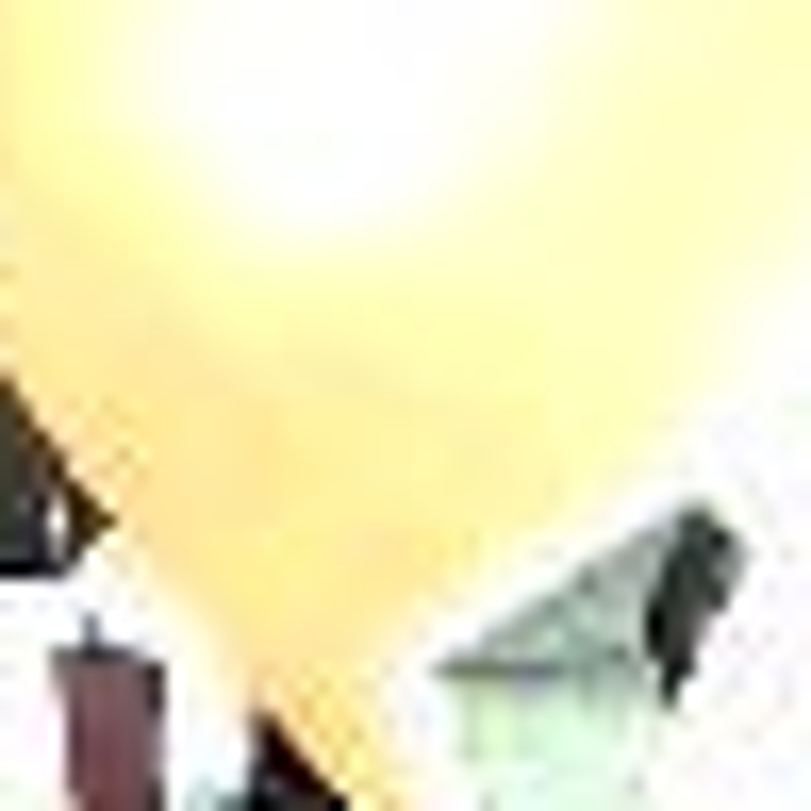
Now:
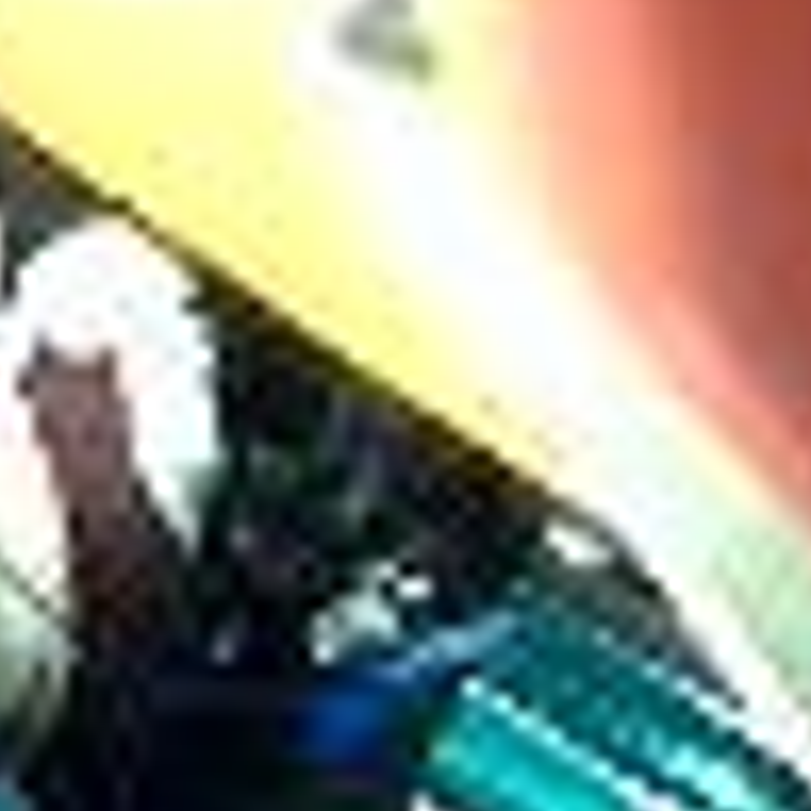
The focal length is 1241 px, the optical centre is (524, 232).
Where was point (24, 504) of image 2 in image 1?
[36, 782]
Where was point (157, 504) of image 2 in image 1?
out of view
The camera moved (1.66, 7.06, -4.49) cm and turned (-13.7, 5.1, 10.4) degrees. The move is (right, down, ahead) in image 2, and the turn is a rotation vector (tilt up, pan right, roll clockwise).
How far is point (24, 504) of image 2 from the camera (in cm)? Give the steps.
In image 1: (36, 782)
Lens distortion: too large to triangulate
Depth by eye ≈ 108.1 cm
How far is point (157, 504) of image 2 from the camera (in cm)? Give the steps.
In image 1: out of view, so can't triangulate
Depth by eye ≈ 111.6 cm
